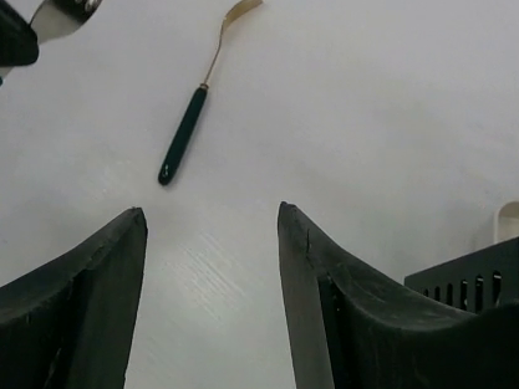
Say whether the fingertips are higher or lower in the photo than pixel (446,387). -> Higher
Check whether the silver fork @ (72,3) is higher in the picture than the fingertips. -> Yes
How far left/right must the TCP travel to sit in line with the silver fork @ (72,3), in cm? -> Left: 7.1 cm
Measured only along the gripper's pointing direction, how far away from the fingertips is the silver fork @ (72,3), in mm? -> 131 mm
